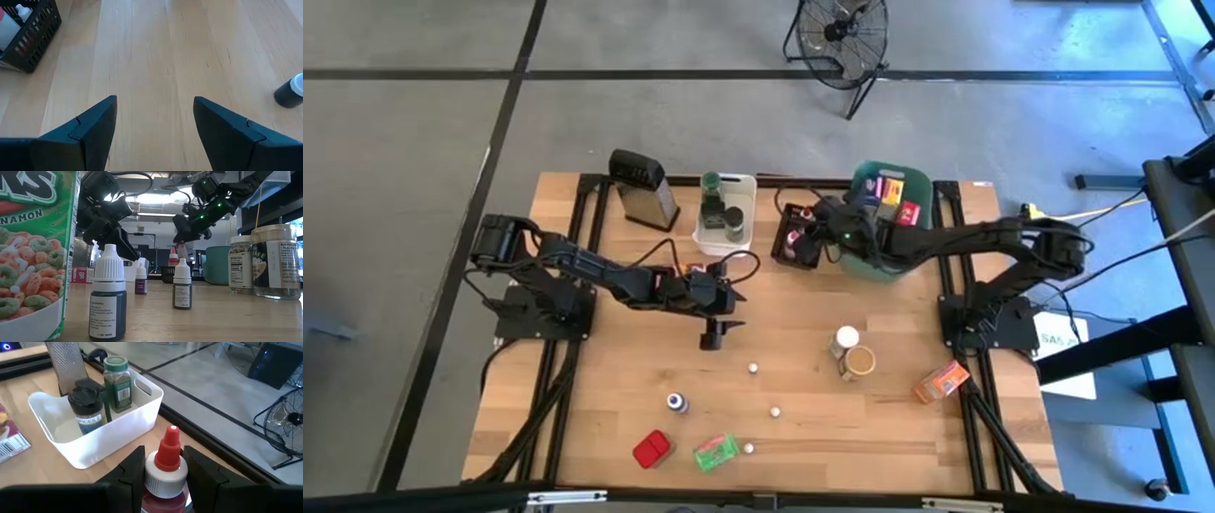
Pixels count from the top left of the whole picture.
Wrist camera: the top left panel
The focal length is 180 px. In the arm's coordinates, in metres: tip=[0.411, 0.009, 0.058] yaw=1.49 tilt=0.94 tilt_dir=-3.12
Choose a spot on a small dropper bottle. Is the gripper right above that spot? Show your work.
Small dropper bottle: pixel (297, 88)
Going straight down, the gripper lands at: (159, 132)
Offset right in the image ≈ 0.108 m
Offset up in the image ≈ 0.020 m
Image right, in the arm's axes = (cos(yaw), sin(yaw)) = (cos(1.49), sin(1.49)) = (0.081, 0.997)
Image up, in the arm's axes = (-sin(yaw), cos(yaw)) = (-0.997, 0.081)
Move = offset right × image right + offset up × image up = 0.108 × (0.081, 0.997) + 0.020 × (-0.997, 0.081) = (-0.011, 0.109) m
Target = tip + move = (0.411, 0.009) + (-0.011, 0.109) = (0.400, 0.118) m
Distance to move = √((-0.011)² + 0.109²) = 0.110 m
Lined up (within 0.02 m)? 0.110 ≥ 0.02, so no
